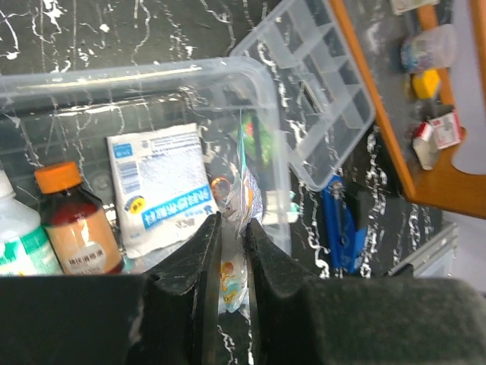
Query: Could you check which is nearer to the camera, the packet at (164,195) or the orange cap?
Result: The orange cap
Query: Let me know whether the packet at (164,195) exceeds 0.036 m in width.
Result: Yep
Query: Find the true width of the orange cap. Roughly is fine.
Result: 0.02 m
Query: How far away from the viewer does the white bottle at (27,254) sit? Roughly is fine.
Result: 0.21 m
